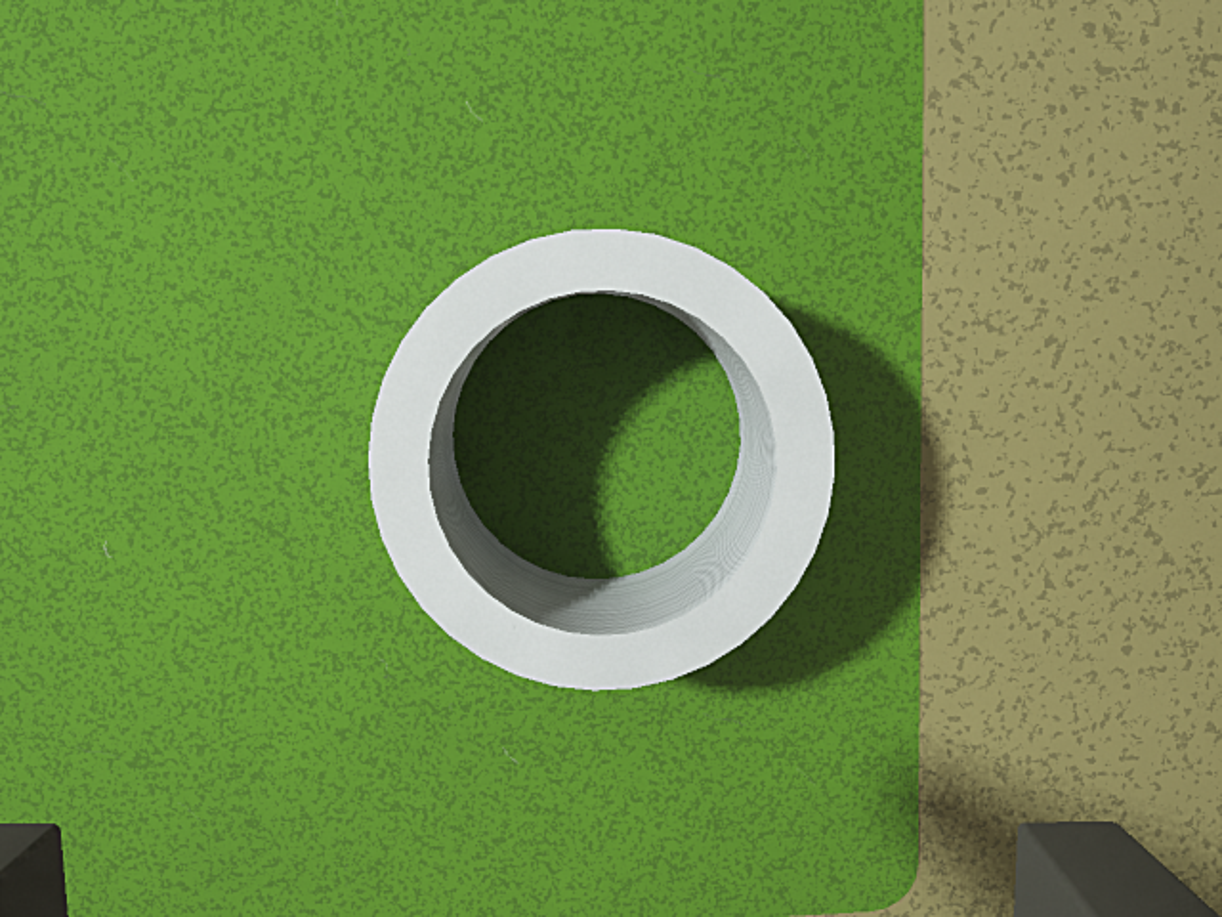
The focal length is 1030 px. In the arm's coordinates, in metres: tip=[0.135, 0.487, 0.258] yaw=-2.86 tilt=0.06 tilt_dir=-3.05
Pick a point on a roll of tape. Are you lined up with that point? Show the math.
Roll of tape: at (661, 598)
Going straight down, the gripper lands at: (556, 532)
Gap right in the image ≈ 0.025 m
Gap up in the image ≈ -0.009 m
Image right, in the arm's axes = (cos(yaw), sin(yaw)) = (cos(-2.86), sin(-2.86)) = (-0.961, -0.278)
Image up, in the arm's axes = (-sin(yaw), cos(yaw)) = (0.278, -0.961)
Move = gap right × image right + gap up × image up = 0.025 × (-0.961, -0.278) + (-0.009) × (0.278, -0.961) = (-0.027, 0.002) m
Target = tip + move = (0.135, 0.487) + (-0.027, 0.002) = (0.108, 0.489) m
Length of the move = √((-0.027)² + 0.002²) = 0.027 m
Lined up (within 0.02 m)? 0.027 ≥ 0.02, so no
